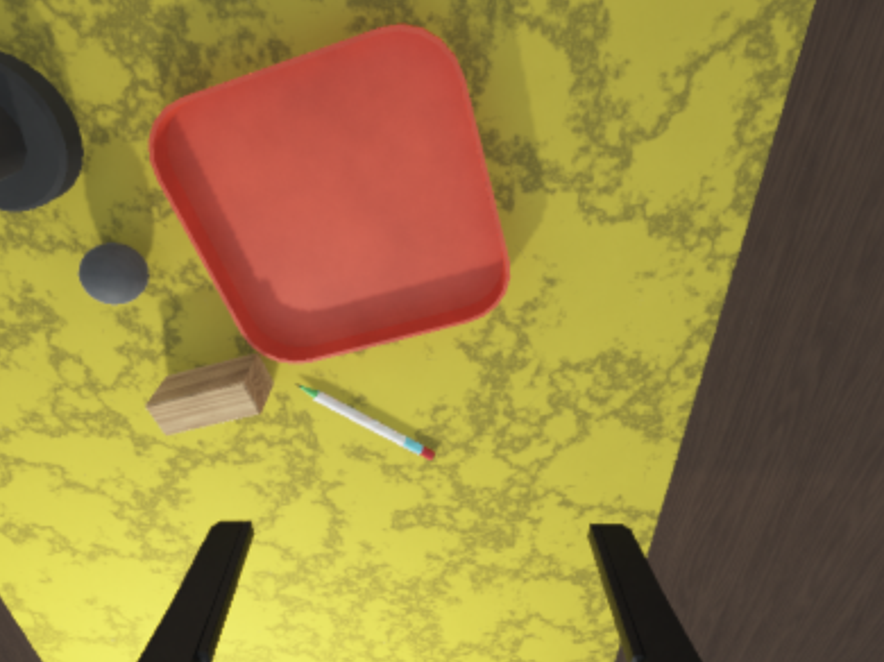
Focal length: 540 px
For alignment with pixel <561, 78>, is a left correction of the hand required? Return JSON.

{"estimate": false}

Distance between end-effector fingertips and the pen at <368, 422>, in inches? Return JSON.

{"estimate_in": 12}

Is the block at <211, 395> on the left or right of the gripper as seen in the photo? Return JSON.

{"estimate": "left"}

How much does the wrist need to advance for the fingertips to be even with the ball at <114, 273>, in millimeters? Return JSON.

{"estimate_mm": 220}

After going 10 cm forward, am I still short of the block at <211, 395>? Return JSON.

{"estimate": true}

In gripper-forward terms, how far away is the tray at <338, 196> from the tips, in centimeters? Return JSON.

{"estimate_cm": 25}

